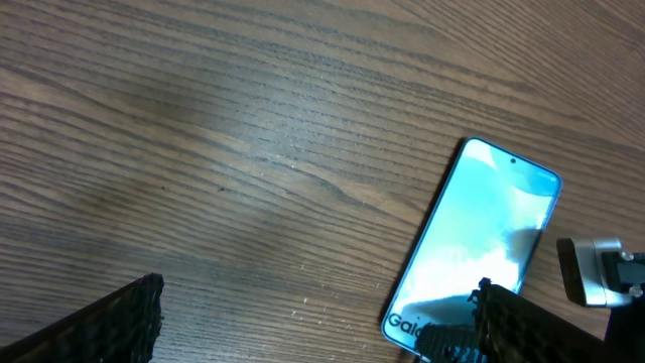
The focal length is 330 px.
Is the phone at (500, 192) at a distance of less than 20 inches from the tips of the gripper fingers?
Yep.

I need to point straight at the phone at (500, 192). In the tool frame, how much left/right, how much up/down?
5.4 inches to the right, 1.8 inches down.

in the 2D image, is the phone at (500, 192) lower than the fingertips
Nope.

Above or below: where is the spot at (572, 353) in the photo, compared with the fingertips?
Below.

